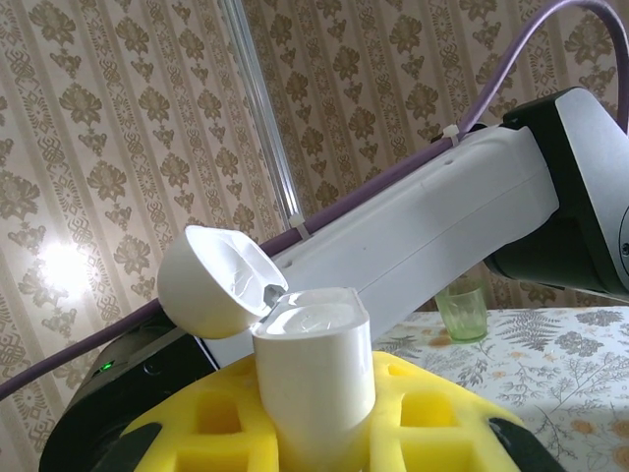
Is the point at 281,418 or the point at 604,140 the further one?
the point at 604,140

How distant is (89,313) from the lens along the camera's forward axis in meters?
0.617

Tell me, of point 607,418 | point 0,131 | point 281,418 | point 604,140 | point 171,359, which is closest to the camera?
point 281,418

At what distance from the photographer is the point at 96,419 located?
0.399ft

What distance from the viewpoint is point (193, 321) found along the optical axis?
7.2 centimetres

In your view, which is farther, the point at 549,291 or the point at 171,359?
the point at 549,291

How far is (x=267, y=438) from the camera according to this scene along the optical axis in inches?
2.29

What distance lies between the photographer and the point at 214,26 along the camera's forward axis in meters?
0.913

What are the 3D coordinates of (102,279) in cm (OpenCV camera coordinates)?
(-36.2, 7.2, 63.9)

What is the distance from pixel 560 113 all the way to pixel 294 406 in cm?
18.2

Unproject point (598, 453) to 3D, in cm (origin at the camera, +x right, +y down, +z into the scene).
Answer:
(27.2, 21.1, 36.9)

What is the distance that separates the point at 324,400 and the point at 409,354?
2.123 feet

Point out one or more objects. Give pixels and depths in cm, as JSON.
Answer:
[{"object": "white charging case", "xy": [315, 370], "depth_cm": 5.9}]

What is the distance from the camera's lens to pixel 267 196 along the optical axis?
38.69 inches

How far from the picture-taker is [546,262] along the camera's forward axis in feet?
0.737

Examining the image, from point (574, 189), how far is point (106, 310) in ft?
2.218

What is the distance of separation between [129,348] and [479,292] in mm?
580

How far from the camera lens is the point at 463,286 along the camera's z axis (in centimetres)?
69.2
